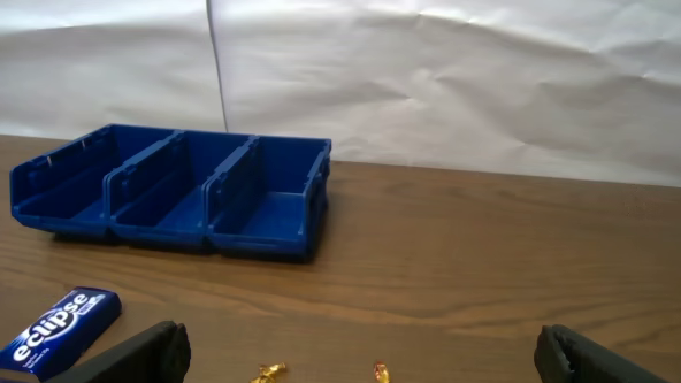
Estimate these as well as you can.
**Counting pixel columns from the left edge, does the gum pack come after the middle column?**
No

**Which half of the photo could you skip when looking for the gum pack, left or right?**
Right

